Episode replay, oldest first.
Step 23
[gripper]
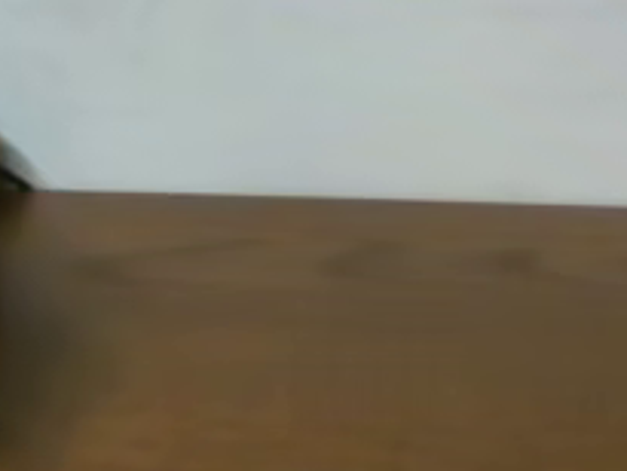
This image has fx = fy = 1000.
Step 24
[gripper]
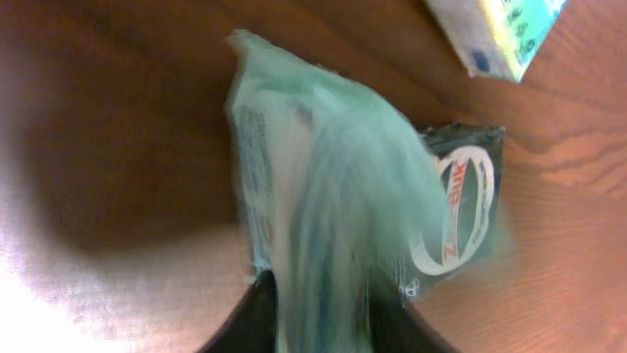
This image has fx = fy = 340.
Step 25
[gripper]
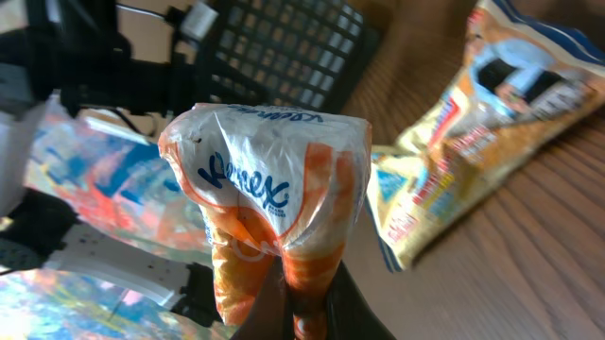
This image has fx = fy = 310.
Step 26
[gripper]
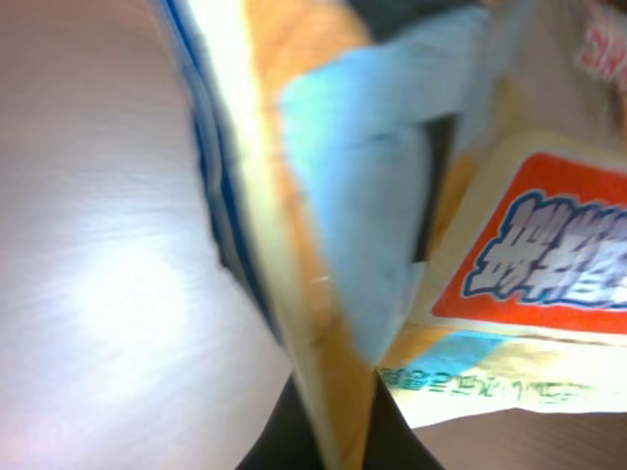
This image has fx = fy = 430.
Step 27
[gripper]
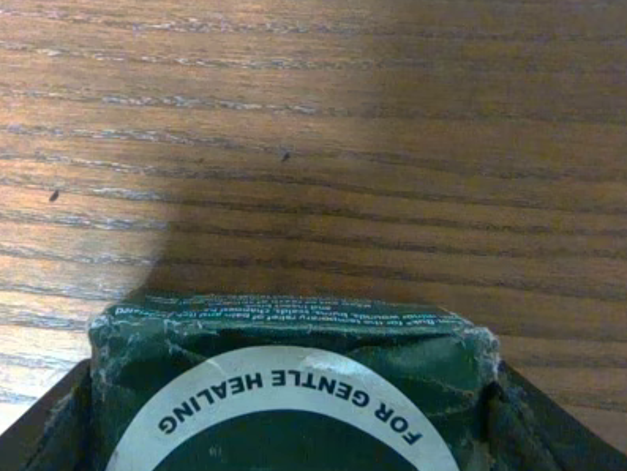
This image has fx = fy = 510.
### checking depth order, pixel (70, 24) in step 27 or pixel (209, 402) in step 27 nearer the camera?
pixel (209, 402) in step 27

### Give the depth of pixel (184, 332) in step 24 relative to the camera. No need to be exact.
~4 in

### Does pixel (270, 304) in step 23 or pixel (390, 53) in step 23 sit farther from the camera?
pixel (390, 53) in step 23

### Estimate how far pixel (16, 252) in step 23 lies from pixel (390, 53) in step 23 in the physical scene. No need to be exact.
~9 in

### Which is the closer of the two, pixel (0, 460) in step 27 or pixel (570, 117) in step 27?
pixel (0, 460) in step 27

